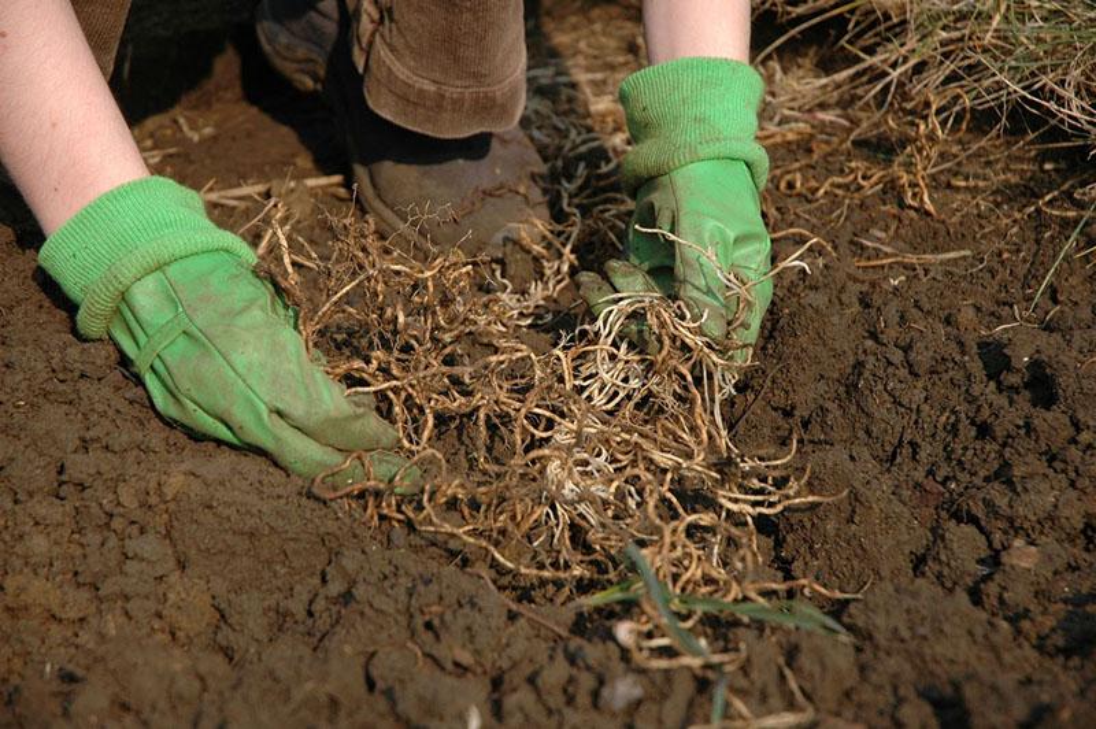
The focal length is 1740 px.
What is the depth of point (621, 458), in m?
1.003
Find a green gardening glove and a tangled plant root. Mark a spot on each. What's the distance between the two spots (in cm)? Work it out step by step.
Green gardening glove: pixel (208, 330), depth ≈ 98.5 cm
Tangled plant root: pixel (548, 417), depth ≈ 103.8 cm
Difference across the image ≈ 19.9 cm
Depth difference = 103.8 - 98.5 = 5.3 cm
Total distance = sqrt(difference across the image^2 + depth difference^2) = sqrt(19.9^2 + 5.3^2) = 20.6 cm
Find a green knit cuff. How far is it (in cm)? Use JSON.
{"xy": [129, 245], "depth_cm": 100.1}
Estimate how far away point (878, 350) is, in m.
1.099
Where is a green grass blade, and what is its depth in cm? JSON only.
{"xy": [767, 613], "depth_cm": 88.3}
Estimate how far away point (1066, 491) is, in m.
0.981
